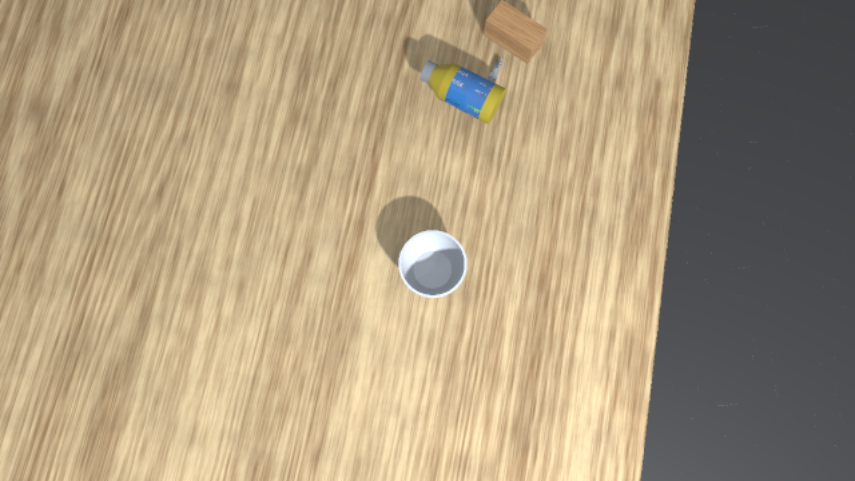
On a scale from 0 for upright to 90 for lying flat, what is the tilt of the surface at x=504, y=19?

90 deg

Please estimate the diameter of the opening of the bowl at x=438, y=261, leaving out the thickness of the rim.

82 millimetres

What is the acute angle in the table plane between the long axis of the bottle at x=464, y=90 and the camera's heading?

61 deg

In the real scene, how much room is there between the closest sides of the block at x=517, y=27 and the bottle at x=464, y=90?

65 millimetres

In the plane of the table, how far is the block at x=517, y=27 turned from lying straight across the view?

36 deg

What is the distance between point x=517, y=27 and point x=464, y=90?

127 millimetres

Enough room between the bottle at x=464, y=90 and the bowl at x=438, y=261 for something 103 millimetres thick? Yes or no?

yes

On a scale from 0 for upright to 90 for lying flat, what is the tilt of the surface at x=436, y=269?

90 deg

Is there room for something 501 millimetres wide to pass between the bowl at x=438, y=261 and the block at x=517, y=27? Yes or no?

no

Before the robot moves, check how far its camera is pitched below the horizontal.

77 deg

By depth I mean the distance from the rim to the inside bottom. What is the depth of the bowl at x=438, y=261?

43 millimetres

